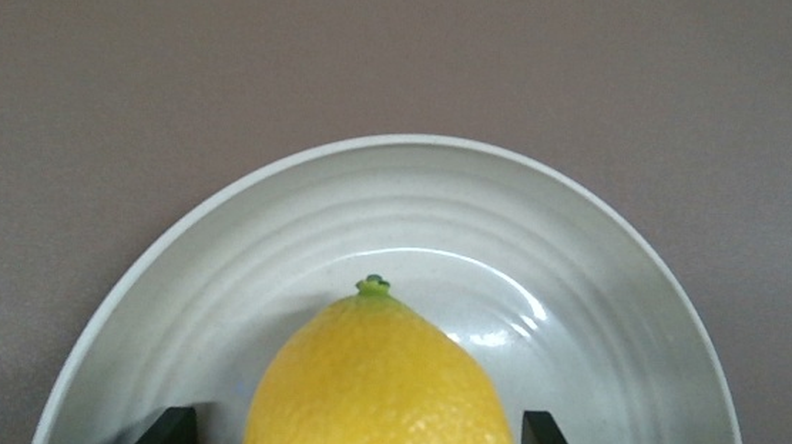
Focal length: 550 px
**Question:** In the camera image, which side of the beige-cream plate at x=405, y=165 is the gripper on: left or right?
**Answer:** left

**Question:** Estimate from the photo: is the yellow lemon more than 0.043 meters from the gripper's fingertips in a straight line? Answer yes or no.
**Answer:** yes

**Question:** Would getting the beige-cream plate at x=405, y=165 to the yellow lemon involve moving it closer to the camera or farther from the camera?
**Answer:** closer

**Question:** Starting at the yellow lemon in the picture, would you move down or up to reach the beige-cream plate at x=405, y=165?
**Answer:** up

